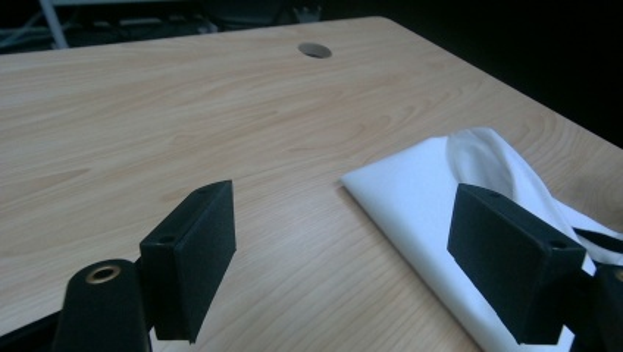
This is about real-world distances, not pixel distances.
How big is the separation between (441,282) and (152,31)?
2.21 meters

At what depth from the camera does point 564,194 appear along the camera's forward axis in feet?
1.08

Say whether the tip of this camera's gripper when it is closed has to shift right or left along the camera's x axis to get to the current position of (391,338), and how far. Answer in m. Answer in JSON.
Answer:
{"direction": "right", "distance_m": 0.039}

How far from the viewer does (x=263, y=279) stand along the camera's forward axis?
20.5 cm

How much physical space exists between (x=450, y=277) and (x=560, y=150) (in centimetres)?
30.6

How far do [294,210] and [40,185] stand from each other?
0.18 metres

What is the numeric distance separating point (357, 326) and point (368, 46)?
1.445 feet

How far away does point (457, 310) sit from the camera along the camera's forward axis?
0.660ft

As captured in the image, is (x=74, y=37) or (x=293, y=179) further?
(x=74, y=37)

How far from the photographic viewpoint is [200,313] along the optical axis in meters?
0.07

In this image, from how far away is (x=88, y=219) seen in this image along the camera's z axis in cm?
21.1

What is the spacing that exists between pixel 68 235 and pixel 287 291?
5.65 inches

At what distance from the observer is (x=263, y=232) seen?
0.752 ft

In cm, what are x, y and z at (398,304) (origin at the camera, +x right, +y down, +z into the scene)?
(5.8, 8.4, 21.0)

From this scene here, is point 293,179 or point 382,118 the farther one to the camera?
point 382,118

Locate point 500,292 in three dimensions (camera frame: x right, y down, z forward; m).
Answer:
(0.046, 0.028, 0.077)

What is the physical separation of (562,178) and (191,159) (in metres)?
0.39

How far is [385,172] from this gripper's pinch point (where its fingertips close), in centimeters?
15.2

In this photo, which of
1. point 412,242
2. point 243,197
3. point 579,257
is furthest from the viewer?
point 243,197

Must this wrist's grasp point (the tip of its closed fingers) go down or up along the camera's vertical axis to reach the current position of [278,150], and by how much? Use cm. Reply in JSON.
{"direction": "up", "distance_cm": 3.2}

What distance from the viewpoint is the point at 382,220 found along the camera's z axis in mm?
242

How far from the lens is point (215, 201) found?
0.279 ft

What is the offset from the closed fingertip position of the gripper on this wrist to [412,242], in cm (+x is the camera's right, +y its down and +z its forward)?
(6.1, 3.9, 11.0)

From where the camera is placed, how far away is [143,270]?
6.6 cm

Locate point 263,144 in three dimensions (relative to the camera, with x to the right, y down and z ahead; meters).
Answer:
(-0.044, -0.030, 0.296)

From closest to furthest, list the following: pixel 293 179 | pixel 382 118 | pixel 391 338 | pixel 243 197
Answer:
pixel 391 338, pixel 243 197, pixel 293 179, pixel 382 118

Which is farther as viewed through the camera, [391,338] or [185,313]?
[391,338]
